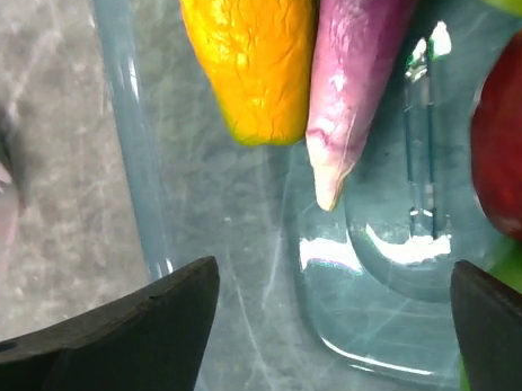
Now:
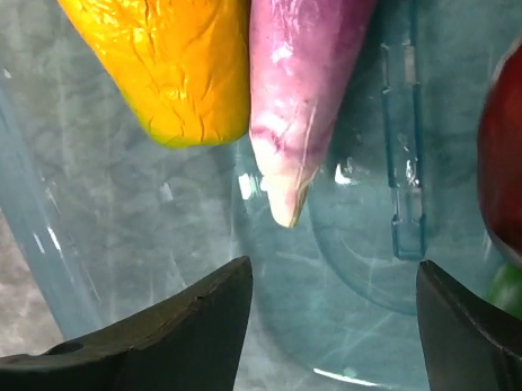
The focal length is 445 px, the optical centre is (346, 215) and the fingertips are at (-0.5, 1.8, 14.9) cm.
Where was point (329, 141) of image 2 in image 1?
[364, 144]
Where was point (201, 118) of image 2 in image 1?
[272, 120]
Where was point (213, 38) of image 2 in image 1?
[289, 63]
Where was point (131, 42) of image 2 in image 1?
[235, 62]
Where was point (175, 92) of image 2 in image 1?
[257, 100]
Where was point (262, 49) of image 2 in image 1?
[321, 71]
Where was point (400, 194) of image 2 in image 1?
[416, 191]
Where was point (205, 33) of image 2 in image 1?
[284, 58]
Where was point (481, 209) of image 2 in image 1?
[475, 195]
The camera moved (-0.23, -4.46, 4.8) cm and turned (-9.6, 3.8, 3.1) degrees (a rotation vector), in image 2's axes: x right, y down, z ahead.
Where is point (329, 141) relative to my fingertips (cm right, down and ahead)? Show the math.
Same point in image 1: (364, 144)
Lens distortion: small
Without the rotation = (364, 144) rotated by (9.6, -3.8, -3.1) degrees = (328, 65)
Parallax in y = 65 - 141 = -76 px
Pixels from centre = 65 - 215 = -150 px
Depth = (focal length * move down - pixels from centre * move ahead) / parallax = (445 * (-4.46) - (-150) * 4.8) / (-76) = (-1984.7 - (-720)) / (-76) = -1264.7 / (-76) = 16.6 cm
Right of the camera = (x - centre x) * depth / focal length = (329 - 346) * 16.6 / 445 = -0.6 cm
Down from the camera = (y - centre y) * depth / focal length = (141 - 215) * 16.6 / 445 = -2.8 cm
Offset = (right, down, depth) - fingertips = (-0.6, -2.8, 16.6) - (-0.5, 1.8, 14.9) = (-0.1, -4.6, 1.7) cm
If I closed now, would that point be between the fingertips? no
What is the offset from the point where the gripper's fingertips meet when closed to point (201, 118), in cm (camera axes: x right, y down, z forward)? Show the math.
Same point in image 1: (272, 120)
Lens distortion: small
Without the rotation = (272, 120) rotated by (9.6, -3.8, -3.1) degrees = (229, 42)
Parallax in y = 42 - 118 = -76 px
Pixels from centre = 42 - 215 = -173 px
Depth = (focal length * move down - pixels from centre * move ahead) / parallax = (445 * (-4.46) - (-173) * 4.8) / (-76) = (-1984.7 - (-830.4)) / (-76) = -1154.3 / (-76) = 15.2 cm
Right of the camera = (x - centre x) * depth / focal length = (201 - 346) * 15.2 / 445 = -5.0 cm
Down from the camera = (y - centre y) * depth / focal length = (118 - 215) * 15.2 / 445 = -3.3 cm
Offset = (right, down, depth) - fingertips = (-5.0, -3.3, 15.2) - (-0.5, 1.8, 14.9) = (-4.5, -5.1, 0.3) cm
If I closed now, would that point be between the fingertips? no
